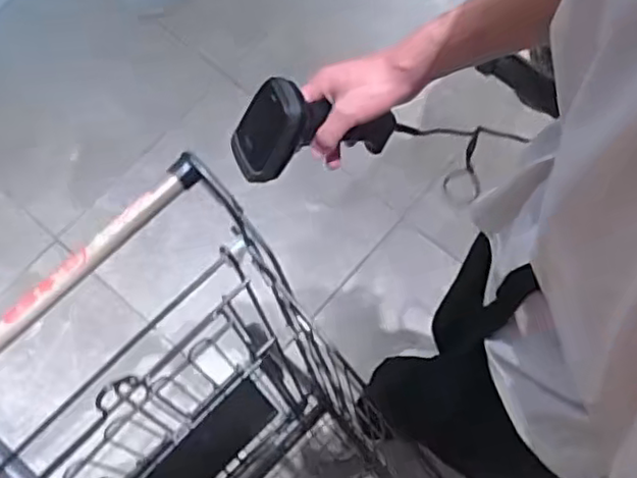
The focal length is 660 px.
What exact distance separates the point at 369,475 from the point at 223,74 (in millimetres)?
1143

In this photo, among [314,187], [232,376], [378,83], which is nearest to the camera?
[378,83]

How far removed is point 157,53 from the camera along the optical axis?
176.6 centimetres

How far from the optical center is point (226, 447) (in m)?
0.914

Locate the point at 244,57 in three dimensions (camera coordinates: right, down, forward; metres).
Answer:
(-0.200, -0.475, 1.813)

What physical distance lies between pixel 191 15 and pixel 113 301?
83.5 cm

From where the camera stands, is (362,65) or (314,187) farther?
(314,187)

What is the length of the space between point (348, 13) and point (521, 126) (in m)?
0.550

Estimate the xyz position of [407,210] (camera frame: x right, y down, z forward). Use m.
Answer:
(0.209, -0.063, 1.592)

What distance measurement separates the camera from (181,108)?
1.719 m

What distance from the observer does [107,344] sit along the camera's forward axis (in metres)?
1.433

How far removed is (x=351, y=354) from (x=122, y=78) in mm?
934

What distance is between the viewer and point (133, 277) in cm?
147.0

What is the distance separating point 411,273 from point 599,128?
1.208 m

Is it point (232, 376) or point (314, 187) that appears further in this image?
point (314, 187)

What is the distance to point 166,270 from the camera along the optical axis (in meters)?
1.504

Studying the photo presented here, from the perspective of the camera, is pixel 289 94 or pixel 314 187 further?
pixel 314 187

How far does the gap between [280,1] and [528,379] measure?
1.514 metres

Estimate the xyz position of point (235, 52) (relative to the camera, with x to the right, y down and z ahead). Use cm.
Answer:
(-22.1, -48.8, 181.0)

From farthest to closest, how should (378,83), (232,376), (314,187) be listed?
1. (314,187)
2. (232,376)
3. (378,83)

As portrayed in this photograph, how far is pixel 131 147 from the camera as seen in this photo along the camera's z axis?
167.6 centimetres

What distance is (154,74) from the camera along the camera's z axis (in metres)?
1.737

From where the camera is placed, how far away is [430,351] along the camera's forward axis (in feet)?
4.707
